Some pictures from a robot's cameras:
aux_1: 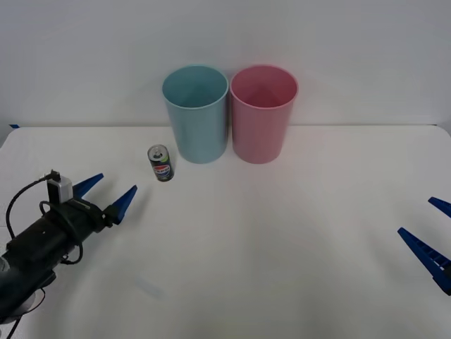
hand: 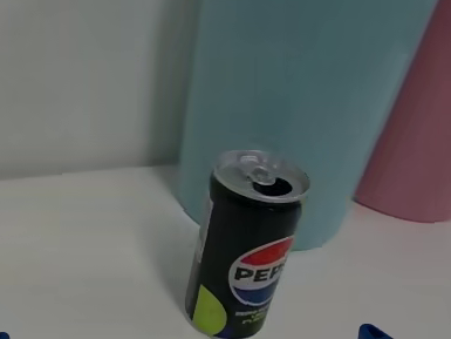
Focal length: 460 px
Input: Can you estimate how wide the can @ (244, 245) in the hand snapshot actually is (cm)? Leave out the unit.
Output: 4.8
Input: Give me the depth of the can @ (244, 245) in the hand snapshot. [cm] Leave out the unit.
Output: 23.0
